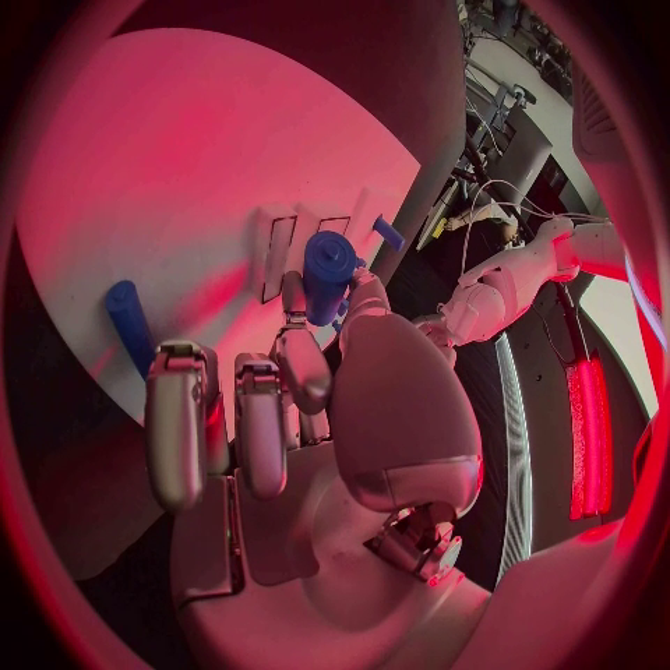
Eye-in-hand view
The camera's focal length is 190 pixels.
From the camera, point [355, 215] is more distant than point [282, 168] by 88 mm.
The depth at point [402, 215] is 326 mm.
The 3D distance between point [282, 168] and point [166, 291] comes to 80 mm.
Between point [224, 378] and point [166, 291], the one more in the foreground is point [166, 291].
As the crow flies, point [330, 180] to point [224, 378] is 168 mm.
